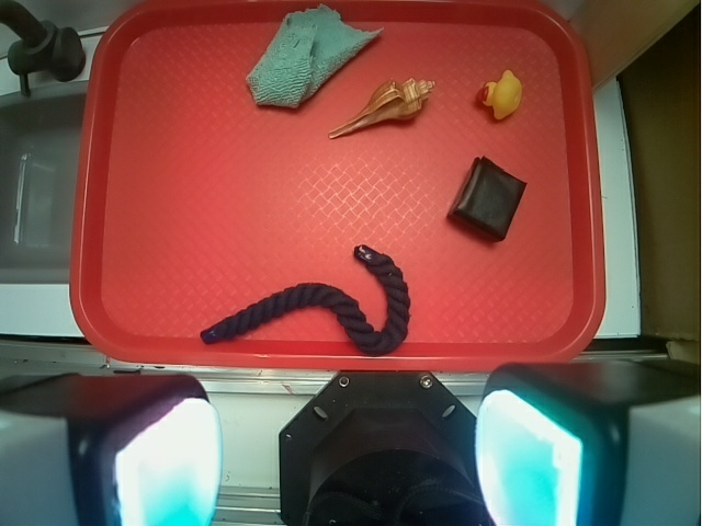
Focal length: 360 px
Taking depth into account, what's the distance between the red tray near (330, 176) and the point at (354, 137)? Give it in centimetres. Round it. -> 4
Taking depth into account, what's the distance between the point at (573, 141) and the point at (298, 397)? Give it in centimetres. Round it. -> 28
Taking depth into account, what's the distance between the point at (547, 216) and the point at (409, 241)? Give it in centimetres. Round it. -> 11
